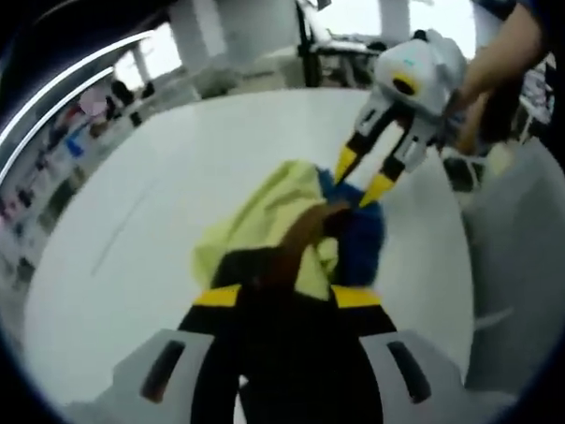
measured distance the surface at (x=261, y=245) to the garment at (x=268, y=219)	3 cm
sensor-to-garment at (x=268, y=219) distance	17 cm
the surface at (x=360, y=209) depth value	21 cm
far object the surface at (x=249, y=53) vs the surface at (x=369, y=233)	The surface at (x=249, y=53)
distance from camera to the surface at (x=261, y=245)	15 cm
the surface at (x=213, y=141)–the surface at (x=360, y=209) distance	37 cm
